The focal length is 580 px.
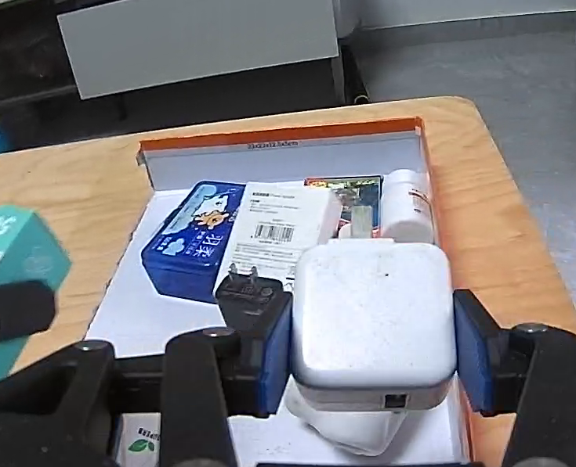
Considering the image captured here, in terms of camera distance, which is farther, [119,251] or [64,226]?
[64,226]

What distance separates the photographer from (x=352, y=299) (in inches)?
4.94

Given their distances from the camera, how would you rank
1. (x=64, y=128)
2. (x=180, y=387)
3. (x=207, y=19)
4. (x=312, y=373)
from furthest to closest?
1. (x=64, y=128)
2. (x=207, y=19)
3. (x=312, y=373)
4. (x=180, y=387)

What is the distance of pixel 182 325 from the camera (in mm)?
358

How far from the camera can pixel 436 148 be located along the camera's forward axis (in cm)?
47.6

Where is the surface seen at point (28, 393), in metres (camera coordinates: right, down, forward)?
(-0.040, 0.025, 0.081)

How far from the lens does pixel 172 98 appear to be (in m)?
1.604

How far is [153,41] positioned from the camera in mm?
1187

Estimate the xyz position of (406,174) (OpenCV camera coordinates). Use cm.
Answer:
(7.7, -3.8, 37.3)

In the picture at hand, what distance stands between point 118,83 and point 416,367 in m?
1.257

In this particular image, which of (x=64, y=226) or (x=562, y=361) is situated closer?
(x=562, y=361)

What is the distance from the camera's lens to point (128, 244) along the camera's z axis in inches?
17.21

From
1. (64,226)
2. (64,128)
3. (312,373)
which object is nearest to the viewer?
(312,373)

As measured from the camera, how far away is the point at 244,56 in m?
1.218

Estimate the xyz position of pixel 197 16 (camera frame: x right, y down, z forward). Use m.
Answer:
(-0.199, -0.447, 1.151)

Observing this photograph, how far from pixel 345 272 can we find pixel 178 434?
2.68 inches

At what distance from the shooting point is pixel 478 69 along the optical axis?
1.501m

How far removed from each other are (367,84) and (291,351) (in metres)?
1.466

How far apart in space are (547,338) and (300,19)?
1.168 metres

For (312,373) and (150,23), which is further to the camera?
(150,23)

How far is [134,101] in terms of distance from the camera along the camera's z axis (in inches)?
64.63

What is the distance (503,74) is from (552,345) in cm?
153.4

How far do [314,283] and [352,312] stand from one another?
0.037ft
